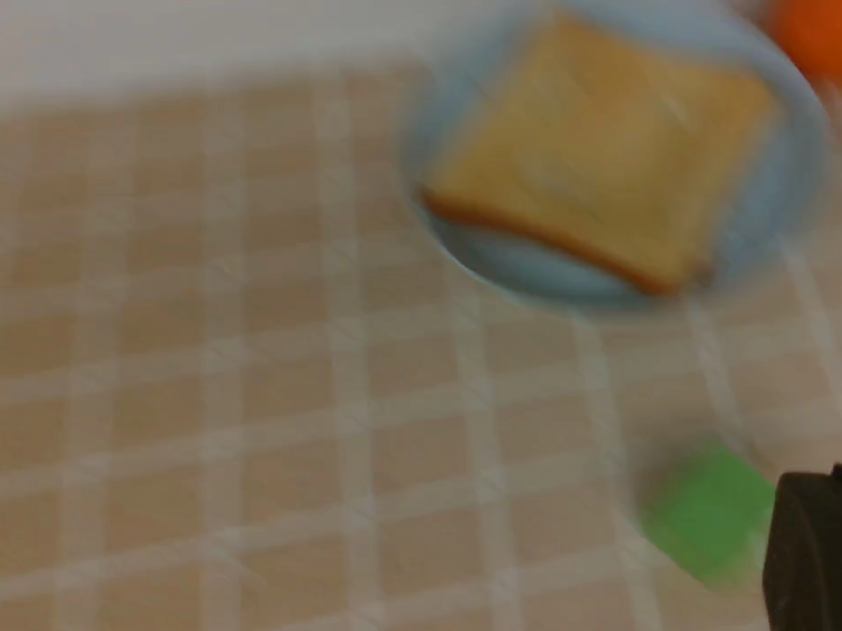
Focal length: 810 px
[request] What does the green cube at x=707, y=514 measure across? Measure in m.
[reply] 0.037 meters
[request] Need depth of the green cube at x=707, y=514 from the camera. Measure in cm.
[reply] 28.8 centimeters
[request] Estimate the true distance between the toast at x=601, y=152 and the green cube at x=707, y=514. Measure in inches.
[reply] 6.9 inches
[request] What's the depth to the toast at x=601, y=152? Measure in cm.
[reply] 37.8 centimeters
